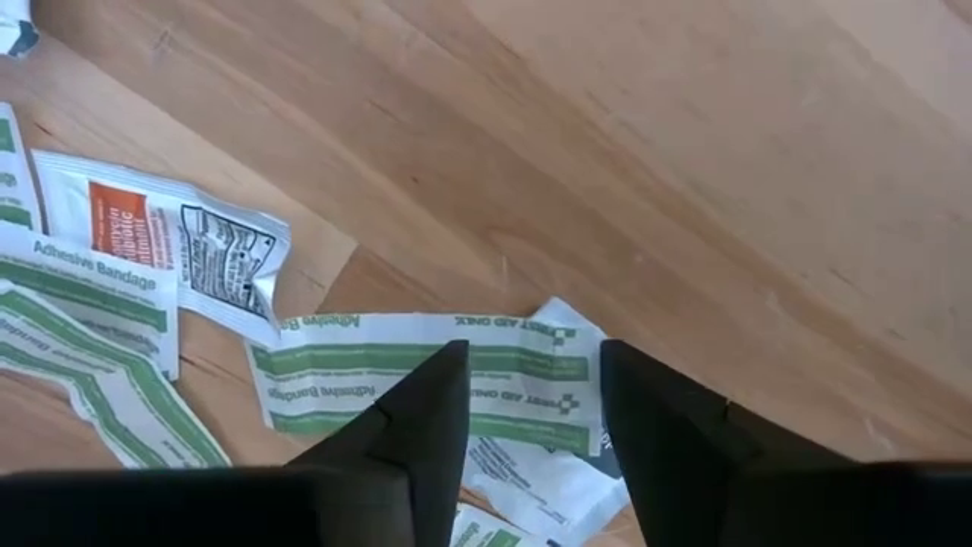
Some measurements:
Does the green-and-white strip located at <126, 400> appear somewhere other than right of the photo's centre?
Yes.
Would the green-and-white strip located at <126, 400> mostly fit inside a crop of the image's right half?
No.
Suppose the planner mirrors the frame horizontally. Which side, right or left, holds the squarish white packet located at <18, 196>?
Right.
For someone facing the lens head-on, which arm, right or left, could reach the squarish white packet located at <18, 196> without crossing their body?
Right.
